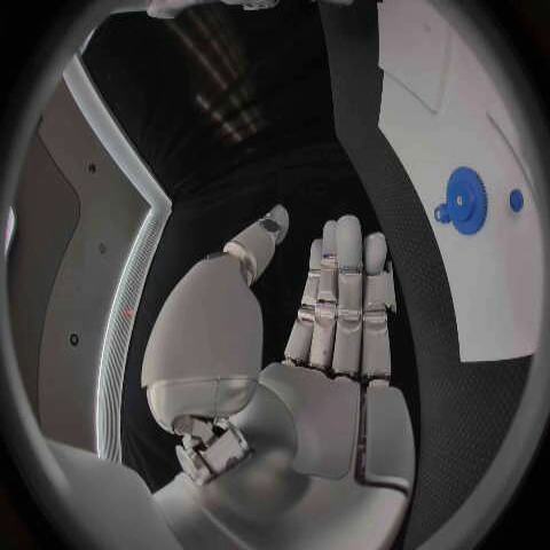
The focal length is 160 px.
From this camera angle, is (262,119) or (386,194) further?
(262,119)

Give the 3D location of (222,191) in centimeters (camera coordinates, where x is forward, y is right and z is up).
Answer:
(123.7, -47.3, 58.5)

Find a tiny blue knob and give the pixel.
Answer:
(517, 201)

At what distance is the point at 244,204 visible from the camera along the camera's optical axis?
42.74 inches

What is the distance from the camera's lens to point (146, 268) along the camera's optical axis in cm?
118.7

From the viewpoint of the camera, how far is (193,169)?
1211mm

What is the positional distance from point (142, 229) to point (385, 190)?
1747 millimetres

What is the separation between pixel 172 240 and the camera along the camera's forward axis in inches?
48.69

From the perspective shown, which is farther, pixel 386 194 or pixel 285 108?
pixel 285 108

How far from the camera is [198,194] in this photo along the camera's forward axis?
4.499 ft

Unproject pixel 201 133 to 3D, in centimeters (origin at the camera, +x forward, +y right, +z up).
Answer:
(95.7, -60.3, 90.2)

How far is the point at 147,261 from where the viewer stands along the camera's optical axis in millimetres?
1198

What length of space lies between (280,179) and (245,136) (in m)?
0.414

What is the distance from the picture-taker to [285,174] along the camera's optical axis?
108.3 cm

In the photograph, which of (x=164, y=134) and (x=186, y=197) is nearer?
(x=164, y=134)

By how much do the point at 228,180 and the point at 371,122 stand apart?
1.285m

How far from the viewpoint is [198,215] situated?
122.4cm

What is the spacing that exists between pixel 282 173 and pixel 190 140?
0.796 m
